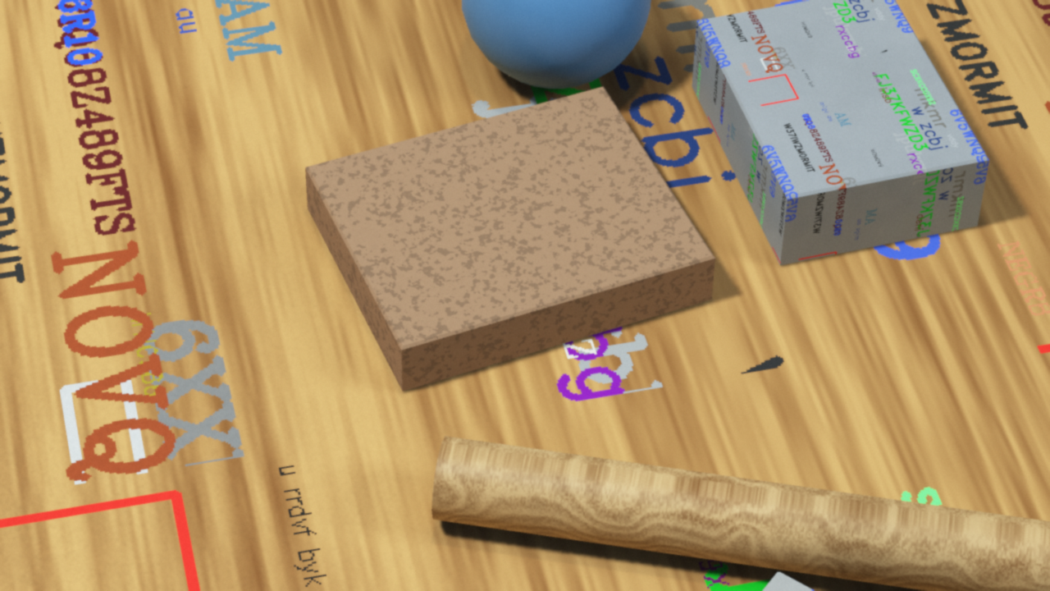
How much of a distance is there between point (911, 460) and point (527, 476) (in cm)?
12.2

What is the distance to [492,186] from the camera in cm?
89.2

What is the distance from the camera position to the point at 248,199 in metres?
0.916

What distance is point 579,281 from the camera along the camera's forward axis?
86.3cm

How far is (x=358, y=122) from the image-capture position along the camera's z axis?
94.2 cm

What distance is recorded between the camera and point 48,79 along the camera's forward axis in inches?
37.61

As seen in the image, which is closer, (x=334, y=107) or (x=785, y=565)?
(x=785, y=565)

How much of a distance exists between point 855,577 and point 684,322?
0.385ft

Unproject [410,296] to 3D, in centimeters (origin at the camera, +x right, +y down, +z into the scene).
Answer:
(-3.5, 0.0, 85.8)

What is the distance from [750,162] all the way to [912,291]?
6.7 cm

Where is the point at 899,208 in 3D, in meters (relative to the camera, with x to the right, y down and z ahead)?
(0.119, -0.028, 0.893)

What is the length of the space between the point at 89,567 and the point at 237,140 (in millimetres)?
184

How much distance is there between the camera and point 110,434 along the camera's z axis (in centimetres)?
84.4

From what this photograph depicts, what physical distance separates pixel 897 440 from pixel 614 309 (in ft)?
0.316

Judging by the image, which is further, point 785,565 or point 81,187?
point 81,187

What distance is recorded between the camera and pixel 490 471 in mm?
803

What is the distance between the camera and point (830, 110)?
90.4 centimetres

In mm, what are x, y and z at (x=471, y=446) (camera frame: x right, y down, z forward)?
(-15, 44, 809)

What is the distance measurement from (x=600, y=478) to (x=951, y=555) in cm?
10.1

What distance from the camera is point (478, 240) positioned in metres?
0.875
